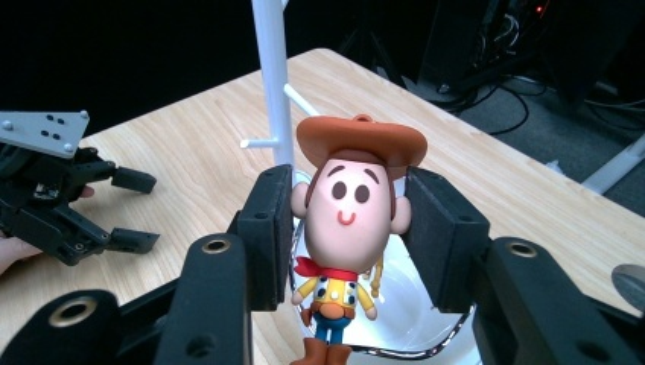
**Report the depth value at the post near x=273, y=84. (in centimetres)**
25.6 centimetres.

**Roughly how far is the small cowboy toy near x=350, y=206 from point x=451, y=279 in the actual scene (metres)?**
0.031 metres.

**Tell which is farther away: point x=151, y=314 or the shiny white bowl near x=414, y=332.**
The shiny white bowl near x=414, y=332.

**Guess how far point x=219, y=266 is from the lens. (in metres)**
0.063 metres.

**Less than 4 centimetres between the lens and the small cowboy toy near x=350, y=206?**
No.

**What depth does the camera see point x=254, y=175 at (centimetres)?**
38.9 centimetres.

